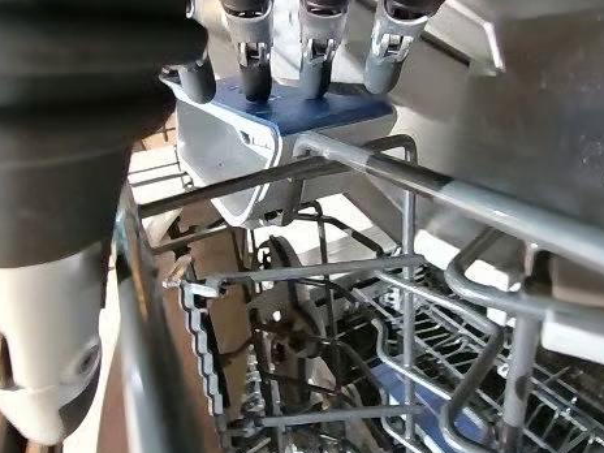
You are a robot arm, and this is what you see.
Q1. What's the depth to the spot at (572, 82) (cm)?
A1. It's about 14.9 cm away.

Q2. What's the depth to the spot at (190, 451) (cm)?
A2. It's about 4.8 cm away.

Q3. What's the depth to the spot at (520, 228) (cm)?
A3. It's about 9.2 cm away.

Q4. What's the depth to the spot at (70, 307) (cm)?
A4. It's about 6.6 cm away.

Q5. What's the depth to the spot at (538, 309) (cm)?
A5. It's about 10.1 cm away.

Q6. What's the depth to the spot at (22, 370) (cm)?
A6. It's about 7.5 cm away.

